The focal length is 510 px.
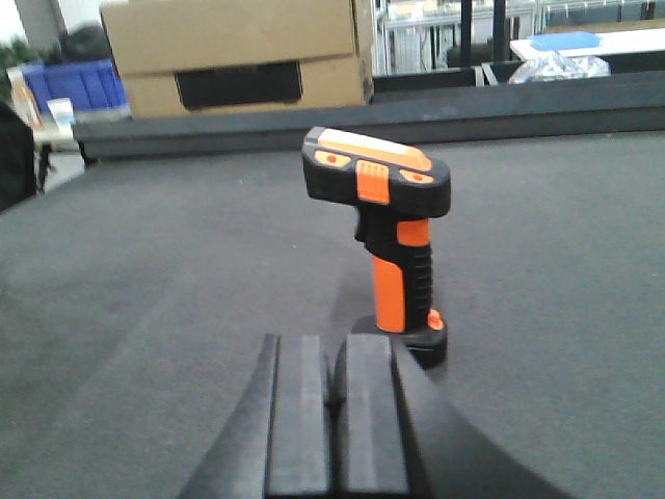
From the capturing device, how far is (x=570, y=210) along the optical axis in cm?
62.0

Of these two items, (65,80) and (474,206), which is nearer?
(474,206)

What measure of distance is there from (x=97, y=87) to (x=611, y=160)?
1.52 m

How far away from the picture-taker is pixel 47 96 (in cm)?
169.6

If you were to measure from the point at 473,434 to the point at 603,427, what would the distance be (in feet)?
1.01

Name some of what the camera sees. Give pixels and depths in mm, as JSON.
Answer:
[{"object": "scanner gun", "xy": [387, 254], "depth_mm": 373}]

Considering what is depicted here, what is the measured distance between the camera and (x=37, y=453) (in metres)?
0.36

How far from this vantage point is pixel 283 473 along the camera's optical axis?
74mm

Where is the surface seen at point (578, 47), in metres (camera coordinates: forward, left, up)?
(1.894, -0.895, 0.678)

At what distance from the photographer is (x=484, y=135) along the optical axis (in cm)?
90.1

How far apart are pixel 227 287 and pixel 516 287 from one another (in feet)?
0.96

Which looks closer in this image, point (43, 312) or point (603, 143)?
point (43, 312)

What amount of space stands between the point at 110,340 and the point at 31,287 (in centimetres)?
18.4

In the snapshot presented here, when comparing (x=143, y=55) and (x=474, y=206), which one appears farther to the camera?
(x=143, y=55)

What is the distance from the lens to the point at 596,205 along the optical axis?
62.5cm

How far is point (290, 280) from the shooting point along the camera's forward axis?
1.791 ft

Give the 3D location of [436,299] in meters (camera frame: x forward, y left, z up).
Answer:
(0.486, -0.098, -0.063)

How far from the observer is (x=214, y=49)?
95.0cm
